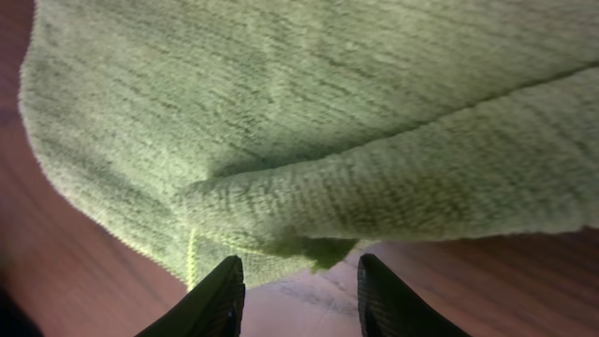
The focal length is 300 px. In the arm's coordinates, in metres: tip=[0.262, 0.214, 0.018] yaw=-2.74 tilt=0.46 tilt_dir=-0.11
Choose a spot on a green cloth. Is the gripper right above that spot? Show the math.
Green cloth: pixel (265, 130)
Going straight down, the gripper lands at: (321, 246)
Gap right in the picture ≈ -0.029 m
Gap up in the picture ≈ 0.043 m
Picture right, in the arm's axes = (cos(yaw), sin(yaw)) = (cos(-2.74), sin(-2.74)) = (-0.920, -0.391)
Picture up, in the arm's axes = (-sin(yaw), cos(yaw)) = (0.391, -0.920)
Move = gap right × picture right + gap up × picture up = -0.029 × (-0.920, -0.391) + 0.043 × (0.391, -0.920) = (0.043, -0.028) m
Target = tip + move = (0.262, 0.214) + (0.043, -0.028) = (0.305, 0.186) m
Length of the move = √(0.043² + (-0.028)²) = 0.051 m
Lined up (within 0.02 m)? 0.051 ≥ 0.02, so no
